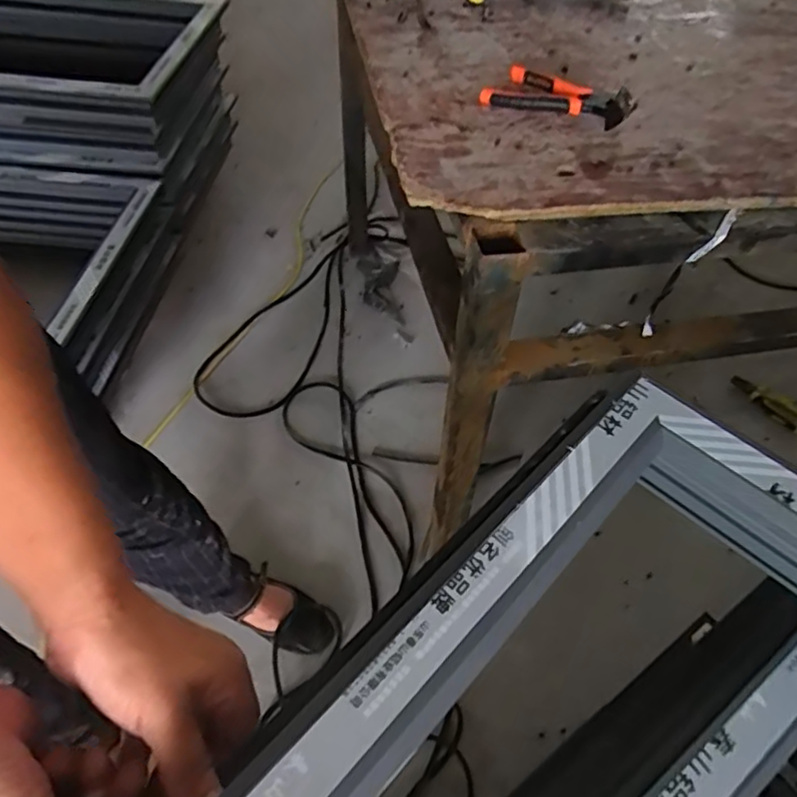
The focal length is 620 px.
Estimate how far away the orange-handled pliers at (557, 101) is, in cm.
71.9
